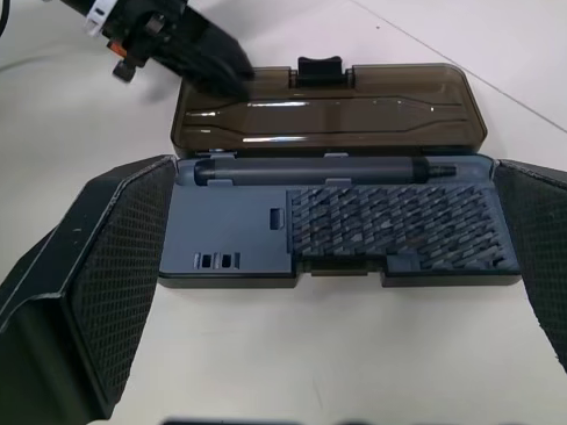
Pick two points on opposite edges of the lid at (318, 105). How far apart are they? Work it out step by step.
Physical span ≈ 21.0 cm
Edge pixels: (178, 107), (475, 104)
Span in pixels = √((475 − 178)² + (107 − 104)²) = 297 px
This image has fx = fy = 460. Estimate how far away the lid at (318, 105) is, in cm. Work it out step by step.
Distance from the camera = focal length × physical span ÷ span in pixels = 460 × 21.0 ÷ 297 = 32.5 cm
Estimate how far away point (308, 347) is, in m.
0.221
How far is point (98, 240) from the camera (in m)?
0.065
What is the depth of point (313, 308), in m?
0.234
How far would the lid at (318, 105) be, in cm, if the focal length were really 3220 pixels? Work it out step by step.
Distance from the camera = focal length × physical span ÷ span in pixels = 3220 × 21.0 ÷ 297 = 227.7 cm
